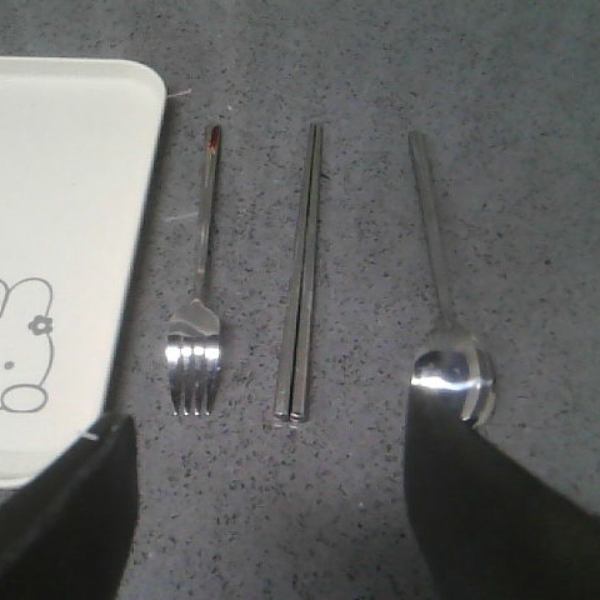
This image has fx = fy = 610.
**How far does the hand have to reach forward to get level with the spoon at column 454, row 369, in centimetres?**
The forward distance from the fingertips along the gripper's pointing direction to the spoon at column 454, row 369 is 15.2 cm.

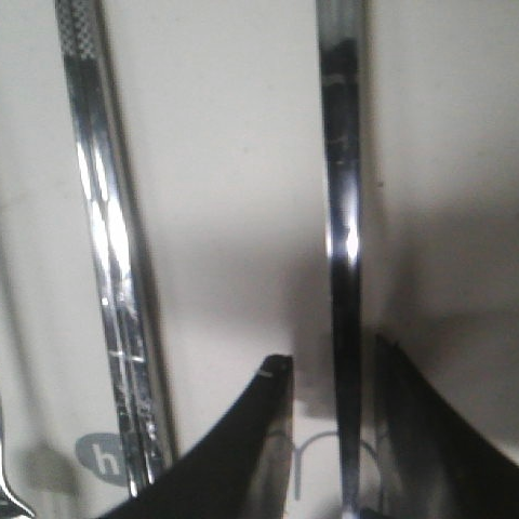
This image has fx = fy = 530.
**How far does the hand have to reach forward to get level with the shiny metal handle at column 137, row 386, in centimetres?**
The forward distance from the fingertips along the gripper's pointing direction to the shiny metal handle at column 137, row 386 is 2.2 cm.

